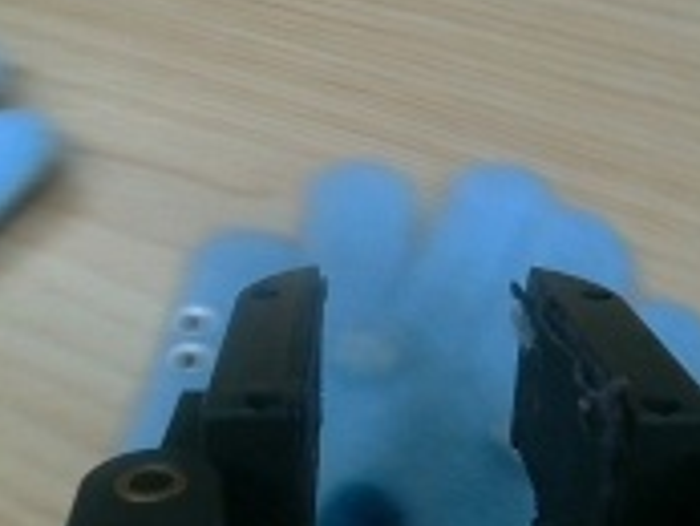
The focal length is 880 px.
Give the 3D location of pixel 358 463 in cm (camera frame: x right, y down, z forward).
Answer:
(0.1, 3.0, 12.8)

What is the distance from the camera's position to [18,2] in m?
0.195

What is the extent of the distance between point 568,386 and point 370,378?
0.057 metres

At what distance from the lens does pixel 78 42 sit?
18.9cm

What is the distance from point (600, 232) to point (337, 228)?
0.049m

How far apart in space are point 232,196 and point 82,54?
4.9cm

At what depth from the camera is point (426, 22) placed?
19.2 centimetres

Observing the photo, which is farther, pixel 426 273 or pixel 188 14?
pixel 188 14

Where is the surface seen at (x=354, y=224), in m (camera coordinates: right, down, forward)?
(0.001, -0.007, 0.165)

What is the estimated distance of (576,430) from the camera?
3.30 inches

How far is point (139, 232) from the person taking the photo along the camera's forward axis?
165 mm

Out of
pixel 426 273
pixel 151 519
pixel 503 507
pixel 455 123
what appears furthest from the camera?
pixel 455 123

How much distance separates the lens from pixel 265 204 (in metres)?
0.169

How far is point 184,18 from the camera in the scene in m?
0.193

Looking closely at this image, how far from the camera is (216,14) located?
194mm

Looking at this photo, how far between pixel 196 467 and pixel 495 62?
135 millimetres

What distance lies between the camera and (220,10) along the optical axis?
0.194 m

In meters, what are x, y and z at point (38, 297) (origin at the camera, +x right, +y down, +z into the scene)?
(-0.057, 0.006, 0.158)

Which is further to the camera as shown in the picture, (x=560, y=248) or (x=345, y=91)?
(x=345, y=91)

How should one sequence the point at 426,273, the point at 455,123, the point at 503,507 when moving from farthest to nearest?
the point at 455,123 > the point at 426,273 > the point at 503,507

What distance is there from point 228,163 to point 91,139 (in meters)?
0.029

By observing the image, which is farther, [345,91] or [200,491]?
[345,91]
